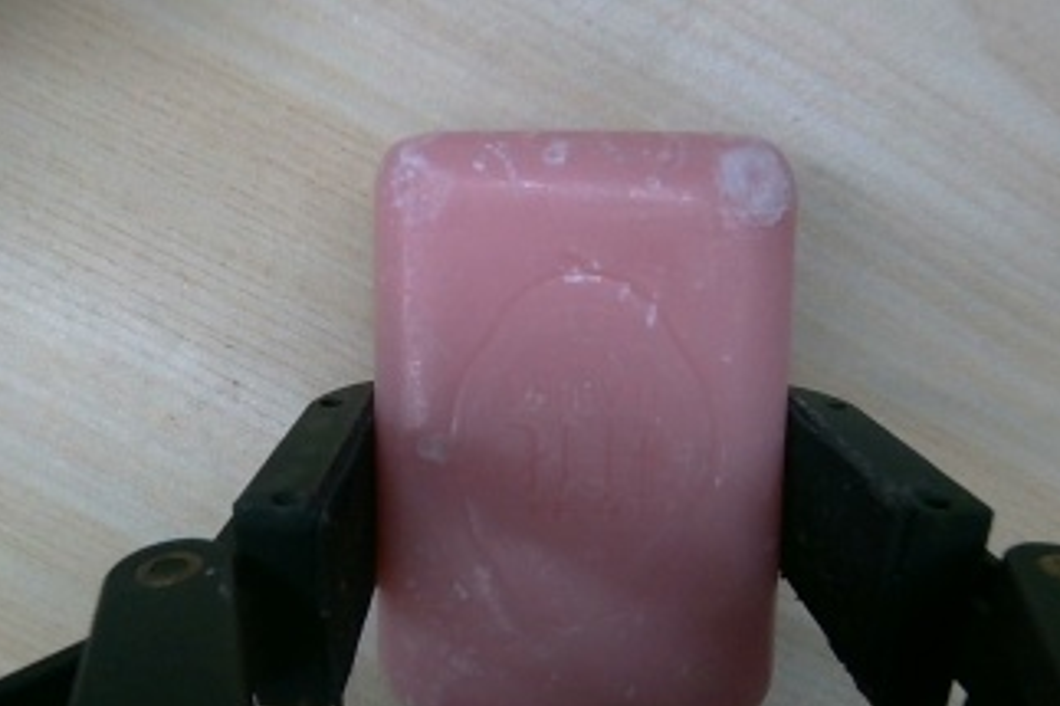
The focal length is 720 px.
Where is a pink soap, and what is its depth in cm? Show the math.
Pixel: (585, 251)
Edge pixels: (379, 428), (782, 428)
Apparent size = 782 - 379 = 403 px
Actual size ≈ 4.8 cm
Depth = focal length · actual size / apparent size = 720 · 4.8 / 403 = 8.6 cm
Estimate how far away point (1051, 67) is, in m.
0.108
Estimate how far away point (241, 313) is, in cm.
12.2
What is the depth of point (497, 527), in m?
0.084
